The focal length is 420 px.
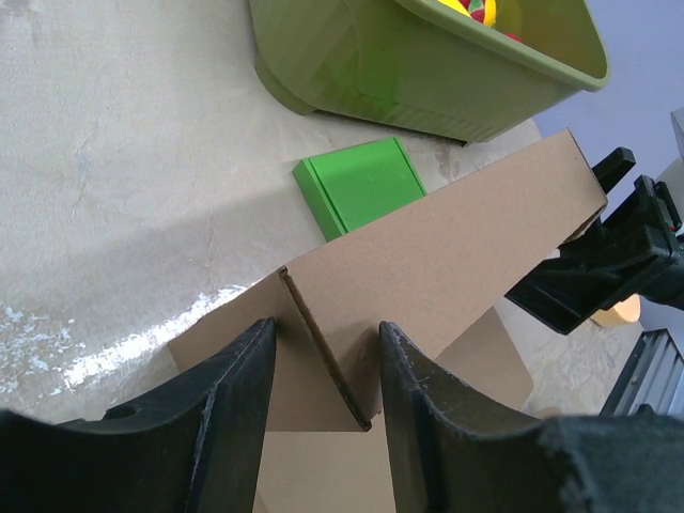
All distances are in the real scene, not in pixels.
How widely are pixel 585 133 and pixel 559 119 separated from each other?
1.95 inches

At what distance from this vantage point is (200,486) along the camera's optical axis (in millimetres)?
70

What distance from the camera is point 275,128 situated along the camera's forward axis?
1.260 ft

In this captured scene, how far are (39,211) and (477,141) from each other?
465 millimetres

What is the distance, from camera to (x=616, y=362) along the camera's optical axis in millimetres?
607

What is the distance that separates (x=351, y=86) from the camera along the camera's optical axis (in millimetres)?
360

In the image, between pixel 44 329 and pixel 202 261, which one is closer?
pixel 44 329

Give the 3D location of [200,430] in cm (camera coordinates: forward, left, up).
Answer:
(7.1, 2.6, -2.9)

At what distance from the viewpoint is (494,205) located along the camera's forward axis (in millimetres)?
211

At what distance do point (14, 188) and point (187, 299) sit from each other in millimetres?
124

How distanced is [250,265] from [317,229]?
7.6 cm

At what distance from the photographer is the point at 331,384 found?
0.435ft

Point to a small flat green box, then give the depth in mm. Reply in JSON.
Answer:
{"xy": [358, 187], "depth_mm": 385}

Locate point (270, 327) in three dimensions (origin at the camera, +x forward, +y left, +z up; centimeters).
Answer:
(13.7, 2.6, -2.2)

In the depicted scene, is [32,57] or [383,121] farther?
[383,121]

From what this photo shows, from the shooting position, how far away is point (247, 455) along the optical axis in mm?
103

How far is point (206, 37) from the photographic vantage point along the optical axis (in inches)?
14.65

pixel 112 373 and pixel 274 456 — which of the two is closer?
pixel 112 373
